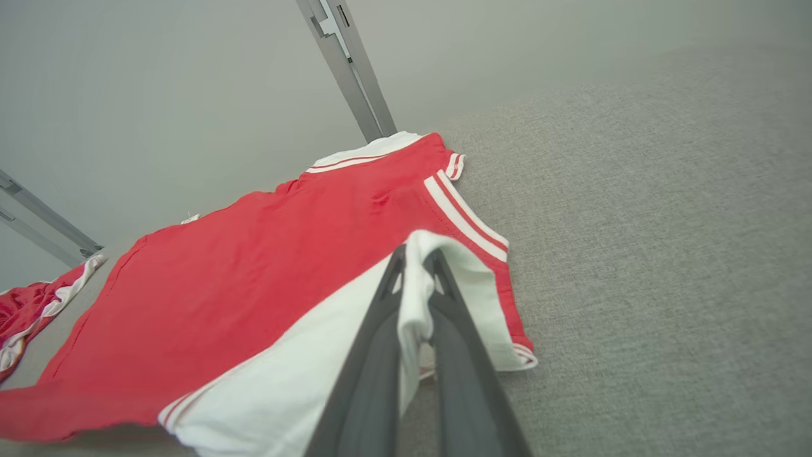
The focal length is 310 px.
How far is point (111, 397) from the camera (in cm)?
21.4
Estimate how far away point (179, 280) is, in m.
0.300
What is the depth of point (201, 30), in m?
0.572
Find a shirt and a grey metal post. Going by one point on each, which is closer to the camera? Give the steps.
Shirt: pixel (266, 266), depth ≈ 26.1 cm
Grey metal post: pixel (349, 70), depth ≈ 62.1 cm
Comparison: 26.1 < 62.1
Closer to the camera: shirt
